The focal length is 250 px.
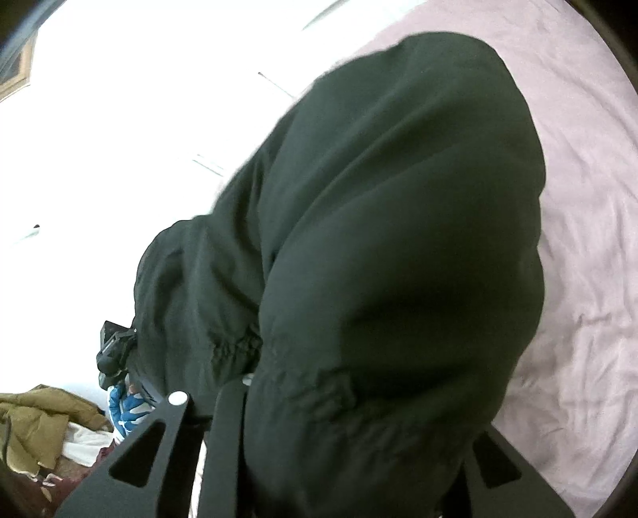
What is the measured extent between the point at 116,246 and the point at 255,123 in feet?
3.46

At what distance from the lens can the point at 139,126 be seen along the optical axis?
99.2 centimetres

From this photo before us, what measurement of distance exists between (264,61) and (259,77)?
0.347ft

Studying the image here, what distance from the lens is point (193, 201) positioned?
138.7 cm

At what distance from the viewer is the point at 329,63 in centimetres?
86.2

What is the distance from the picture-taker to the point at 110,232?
3.279ft

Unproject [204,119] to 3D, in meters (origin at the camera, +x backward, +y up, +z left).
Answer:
(-1.177, 0.912, 0.678)

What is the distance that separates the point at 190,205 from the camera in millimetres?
1375

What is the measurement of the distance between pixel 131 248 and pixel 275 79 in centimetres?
118.4

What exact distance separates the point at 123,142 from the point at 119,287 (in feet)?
2.86

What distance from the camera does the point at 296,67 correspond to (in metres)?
0.89

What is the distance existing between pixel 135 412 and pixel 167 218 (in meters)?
1.30

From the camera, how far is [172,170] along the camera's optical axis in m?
1.28

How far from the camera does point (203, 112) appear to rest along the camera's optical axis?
112.5cm

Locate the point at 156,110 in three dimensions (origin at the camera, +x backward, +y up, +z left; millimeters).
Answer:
(-1011, 960, 965)

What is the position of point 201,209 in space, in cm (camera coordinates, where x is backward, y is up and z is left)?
(-143.2, 38.8, 73.7)

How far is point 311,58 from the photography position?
84.3 cm

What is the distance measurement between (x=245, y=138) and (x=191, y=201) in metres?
0.52
